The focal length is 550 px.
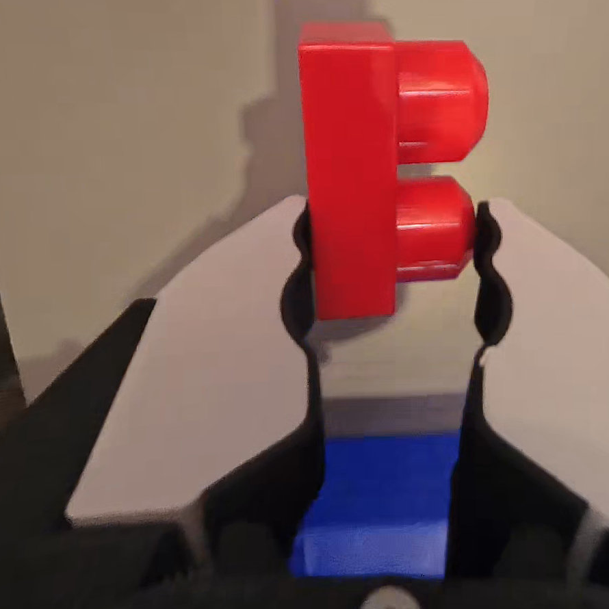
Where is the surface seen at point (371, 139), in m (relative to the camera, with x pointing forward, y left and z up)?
(0.108, -0.014, 0.034)

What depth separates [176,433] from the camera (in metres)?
0.076

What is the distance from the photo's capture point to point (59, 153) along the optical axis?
33.4cm

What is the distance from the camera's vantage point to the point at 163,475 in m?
0.072

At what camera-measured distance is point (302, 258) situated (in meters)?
0.104

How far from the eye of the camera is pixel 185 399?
8.1cm

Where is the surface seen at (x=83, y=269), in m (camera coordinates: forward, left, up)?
(0.354, 0.127, 0.024)

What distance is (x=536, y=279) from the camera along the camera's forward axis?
93mm

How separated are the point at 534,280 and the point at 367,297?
4.5cm

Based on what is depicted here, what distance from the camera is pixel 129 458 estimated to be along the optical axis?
0.074 metres

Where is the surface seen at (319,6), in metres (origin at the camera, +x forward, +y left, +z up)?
(0.288, -0.009, 0.164)

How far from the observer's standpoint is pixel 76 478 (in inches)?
2.86

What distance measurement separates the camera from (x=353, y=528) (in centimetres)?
26.6
